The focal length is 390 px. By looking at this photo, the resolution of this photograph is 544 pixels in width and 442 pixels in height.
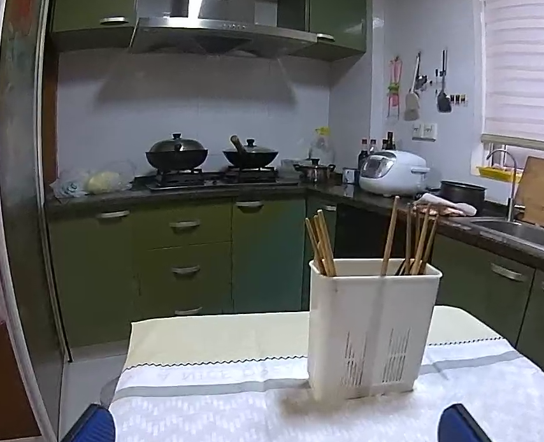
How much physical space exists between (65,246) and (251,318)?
1.317m

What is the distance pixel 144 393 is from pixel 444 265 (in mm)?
1075

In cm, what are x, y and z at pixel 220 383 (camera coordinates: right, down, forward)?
(-6.7, 20.3, 46.2)

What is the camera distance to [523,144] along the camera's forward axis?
4.873ft

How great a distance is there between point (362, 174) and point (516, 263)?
3.165ft

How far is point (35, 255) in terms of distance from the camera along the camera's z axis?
1.407 metres

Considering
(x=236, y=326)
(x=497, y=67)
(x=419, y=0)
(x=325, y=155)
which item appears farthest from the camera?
(x=325, y=155)

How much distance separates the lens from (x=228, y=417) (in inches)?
15.53

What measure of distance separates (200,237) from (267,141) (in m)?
0.932

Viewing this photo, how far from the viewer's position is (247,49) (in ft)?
7.188

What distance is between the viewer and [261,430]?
37.4cm

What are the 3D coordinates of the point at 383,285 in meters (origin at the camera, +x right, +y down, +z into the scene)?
(0.118, 0.065, 0.397)

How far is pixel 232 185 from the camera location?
6.401ft

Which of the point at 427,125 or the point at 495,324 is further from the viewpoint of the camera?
the point at 427,125

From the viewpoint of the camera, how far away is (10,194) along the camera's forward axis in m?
1.076

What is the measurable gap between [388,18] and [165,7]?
1329mm

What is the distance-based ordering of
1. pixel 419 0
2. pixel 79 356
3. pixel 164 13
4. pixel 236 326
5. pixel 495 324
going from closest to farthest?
pixel 236 326, pixel 495 324, pixel 79 356, pixel 419 0, pixel 164 13

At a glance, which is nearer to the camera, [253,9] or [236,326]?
[236,326]

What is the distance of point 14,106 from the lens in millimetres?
1123

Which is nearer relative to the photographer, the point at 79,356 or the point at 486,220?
the point at 486,220

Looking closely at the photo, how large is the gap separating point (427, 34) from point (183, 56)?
1398 millimetres

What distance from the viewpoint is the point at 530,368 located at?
0.478m

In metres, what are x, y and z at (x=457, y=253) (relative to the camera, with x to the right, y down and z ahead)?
(0.593, 0.085, 1.157)
